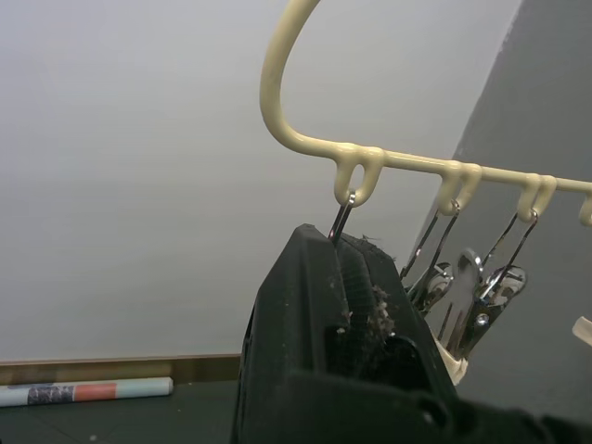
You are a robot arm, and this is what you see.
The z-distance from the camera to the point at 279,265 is 3.1 inches.
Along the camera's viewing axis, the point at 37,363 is 32.6 inches out.
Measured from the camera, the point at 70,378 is 34.1 inches away.
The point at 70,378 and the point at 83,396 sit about 2.2 inches from each other.
